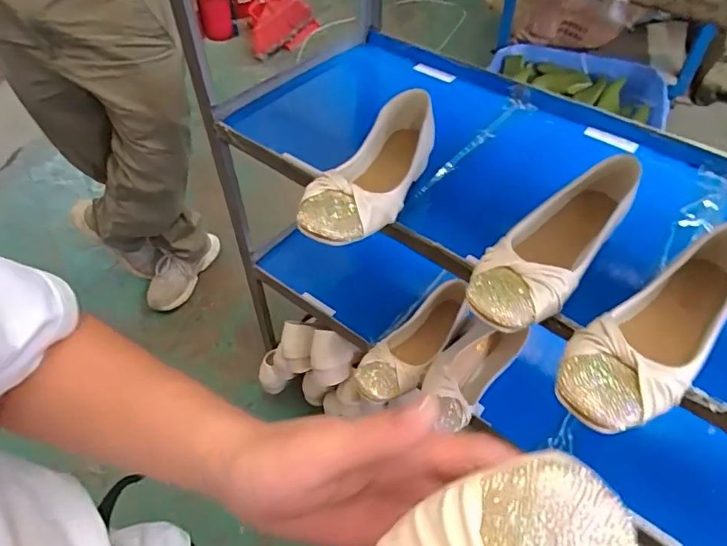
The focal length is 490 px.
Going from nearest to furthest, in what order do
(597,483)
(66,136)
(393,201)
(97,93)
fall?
1. (597,483)
2. (393,201)
3. (97,93)
4. (66,136)

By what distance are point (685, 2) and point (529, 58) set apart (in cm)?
175.7

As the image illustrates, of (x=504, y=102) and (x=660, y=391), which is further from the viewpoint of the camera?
(x=504, y=102)

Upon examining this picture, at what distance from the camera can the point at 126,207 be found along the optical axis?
106.2 centimetres

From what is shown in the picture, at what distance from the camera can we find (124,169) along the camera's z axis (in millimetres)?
964

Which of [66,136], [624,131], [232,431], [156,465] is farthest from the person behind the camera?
[66,136]

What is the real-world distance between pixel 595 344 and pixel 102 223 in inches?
43.35

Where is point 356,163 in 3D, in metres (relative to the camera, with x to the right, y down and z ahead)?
(-0.007, -0.123, 0.554)

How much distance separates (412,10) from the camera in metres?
2.450

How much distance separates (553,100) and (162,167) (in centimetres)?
69.3

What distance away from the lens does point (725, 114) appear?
1.761m

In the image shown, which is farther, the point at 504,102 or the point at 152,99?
the point at 152,99

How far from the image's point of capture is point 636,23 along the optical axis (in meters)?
1.844

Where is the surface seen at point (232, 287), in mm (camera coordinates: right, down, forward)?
(-350, 40, 1335)

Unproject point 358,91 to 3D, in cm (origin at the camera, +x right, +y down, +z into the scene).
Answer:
(-0.7, -30.7, 83.7)

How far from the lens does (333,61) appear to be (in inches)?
31.57

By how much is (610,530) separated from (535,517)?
0.089ft

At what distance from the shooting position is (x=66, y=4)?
0.757 meters

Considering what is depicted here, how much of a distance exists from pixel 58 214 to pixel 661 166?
1.651 m

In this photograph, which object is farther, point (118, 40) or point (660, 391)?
point (118, 40)

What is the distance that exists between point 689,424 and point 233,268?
1.103 m

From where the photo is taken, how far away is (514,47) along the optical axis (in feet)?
5.966

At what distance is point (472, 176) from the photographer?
2.111 ft
